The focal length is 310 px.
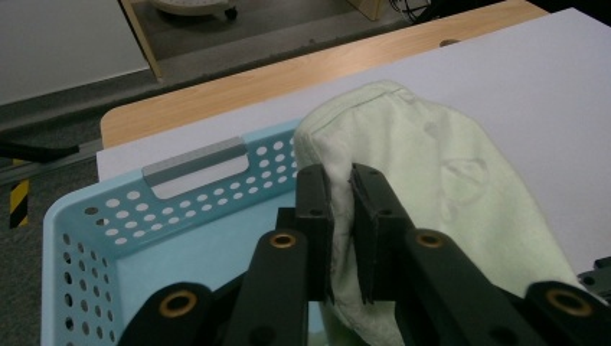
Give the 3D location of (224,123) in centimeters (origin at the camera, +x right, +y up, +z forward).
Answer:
(-9.9, 6.1, 37.9)

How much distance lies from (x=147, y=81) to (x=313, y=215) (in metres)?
1.47

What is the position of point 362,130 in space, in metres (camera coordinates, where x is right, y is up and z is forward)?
(0.020, 0.015, 0.109)

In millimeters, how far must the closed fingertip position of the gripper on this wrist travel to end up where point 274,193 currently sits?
204

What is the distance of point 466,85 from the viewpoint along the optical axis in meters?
0.43

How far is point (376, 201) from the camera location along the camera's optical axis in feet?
0.26

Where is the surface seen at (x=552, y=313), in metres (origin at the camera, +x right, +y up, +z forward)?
(0.044, -0.025, 0.055)

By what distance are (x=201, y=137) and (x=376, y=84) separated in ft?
0.91

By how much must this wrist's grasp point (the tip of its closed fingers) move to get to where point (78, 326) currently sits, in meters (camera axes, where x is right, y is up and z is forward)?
(-0.148, -0.086, 0.076)

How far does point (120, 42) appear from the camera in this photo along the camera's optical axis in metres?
1.17

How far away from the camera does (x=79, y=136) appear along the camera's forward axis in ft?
3.82

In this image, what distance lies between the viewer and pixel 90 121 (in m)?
1.21

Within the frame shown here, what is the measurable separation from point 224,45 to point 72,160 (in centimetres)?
82.2

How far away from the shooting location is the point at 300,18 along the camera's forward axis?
165.2 centimetres

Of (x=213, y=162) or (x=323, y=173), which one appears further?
(x=213, y=162)

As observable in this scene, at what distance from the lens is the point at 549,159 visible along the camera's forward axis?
35.6 cm

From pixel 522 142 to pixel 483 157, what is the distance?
0.32 meters

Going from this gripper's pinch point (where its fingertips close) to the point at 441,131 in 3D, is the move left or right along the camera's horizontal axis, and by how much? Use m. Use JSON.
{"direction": "right", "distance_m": 0.042}

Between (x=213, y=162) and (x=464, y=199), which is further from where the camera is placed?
(x=213, y=162)

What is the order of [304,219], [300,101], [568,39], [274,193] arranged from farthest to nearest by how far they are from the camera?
[568,39] > [300,101] > [274,193] > [304,219]

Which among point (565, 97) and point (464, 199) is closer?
point (464, 199)

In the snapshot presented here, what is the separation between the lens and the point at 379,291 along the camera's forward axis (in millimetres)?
78

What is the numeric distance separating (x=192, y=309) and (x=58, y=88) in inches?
59.16

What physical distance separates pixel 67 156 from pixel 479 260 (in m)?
1.32

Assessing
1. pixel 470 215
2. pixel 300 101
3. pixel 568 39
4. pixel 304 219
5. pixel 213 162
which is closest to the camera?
pixel 304 219

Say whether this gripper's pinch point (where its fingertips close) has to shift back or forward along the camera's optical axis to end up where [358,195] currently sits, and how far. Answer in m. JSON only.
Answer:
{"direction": "back", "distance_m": 0.026}

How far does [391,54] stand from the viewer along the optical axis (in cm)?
50.6
